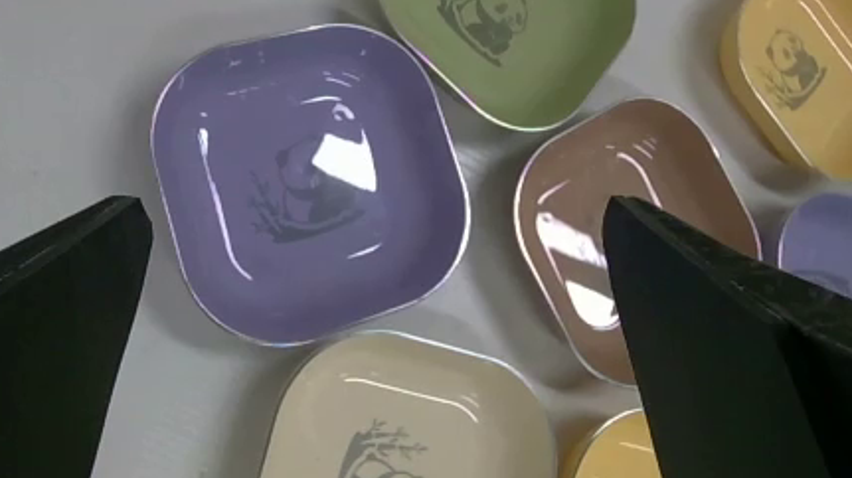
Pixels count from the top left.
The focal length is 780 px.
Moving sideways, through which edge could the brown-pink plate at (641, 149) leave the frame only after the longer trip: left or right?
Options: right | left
left
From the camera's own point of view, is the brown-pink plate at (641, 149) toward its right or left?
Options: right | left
right
